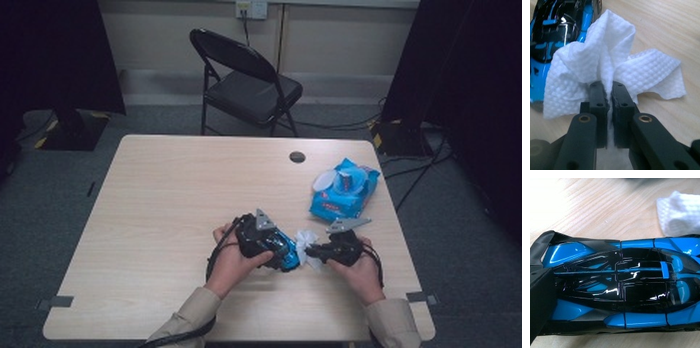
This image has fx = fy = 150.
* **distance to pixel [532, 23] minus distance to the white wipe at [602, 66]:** 4.2 centimeters
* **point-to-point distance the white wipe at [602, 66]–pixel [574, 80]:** 1.8 centimeters
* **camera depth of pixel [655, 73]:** 9.8 centimeters
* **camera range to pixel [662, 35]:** 14.5 centimeters
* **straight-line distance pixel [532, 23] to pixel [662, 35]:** 11.8 centimeters
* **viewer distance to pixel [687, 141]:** 10.1 centimeters
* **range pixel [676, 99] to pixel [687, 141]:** 2.7 centimeters
